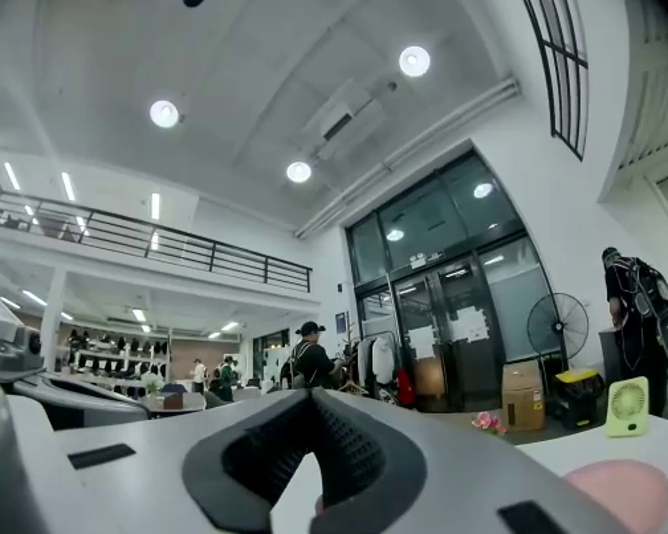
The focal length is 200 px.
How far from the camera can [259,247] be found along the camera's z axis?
5.098m

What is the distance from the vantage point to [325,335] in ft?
16.211

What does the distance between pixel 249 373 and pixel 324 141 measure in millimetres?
7659

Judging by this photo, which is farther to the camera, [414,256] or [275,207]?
[275,207]

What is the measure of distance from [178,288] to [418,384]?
4918mm

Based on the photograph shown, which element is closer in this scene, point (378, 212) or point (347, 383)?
point (347, 383)

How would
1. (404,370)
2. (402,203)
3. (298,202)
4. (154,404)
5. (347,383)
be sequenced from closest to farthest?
(154,404), (347,383), (404,370), (402,203), (298,202)

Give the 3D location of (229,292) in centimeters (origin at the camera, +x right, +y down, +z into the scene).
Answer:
(-214.6, 49.3, 380.5)

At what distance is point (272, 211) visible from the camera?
5752 millimetres

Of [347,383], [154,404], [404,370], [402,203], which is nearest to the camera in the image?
[154,404]

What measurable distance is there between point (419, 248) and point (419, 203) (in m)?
1.091

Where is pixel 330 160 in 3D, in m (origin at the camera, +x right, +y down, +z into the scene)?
(-0.047, -2.833, 5.153)

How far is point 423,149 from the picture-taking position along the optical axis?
13.475 feet

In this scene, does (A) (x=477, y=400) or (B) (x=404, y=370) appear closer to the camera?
(A) (x=477, y=400)

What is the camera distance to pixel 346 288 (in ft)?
16.162

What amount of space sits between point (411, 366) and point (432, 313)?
3.656ft

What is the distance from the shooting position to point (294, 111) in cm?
405.7

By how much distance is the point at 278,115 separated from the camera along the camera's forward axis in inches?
160.47

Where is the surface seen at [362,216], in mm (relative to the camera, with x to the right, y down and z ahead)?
(786, -1381, 5522)

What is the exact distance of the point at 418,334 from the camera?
3.692 metres

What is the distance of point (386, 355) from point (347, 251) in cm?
294.5

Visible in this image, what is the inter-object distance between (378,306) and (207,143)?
5912 mm

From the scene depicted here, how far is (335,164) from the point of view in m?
5.257
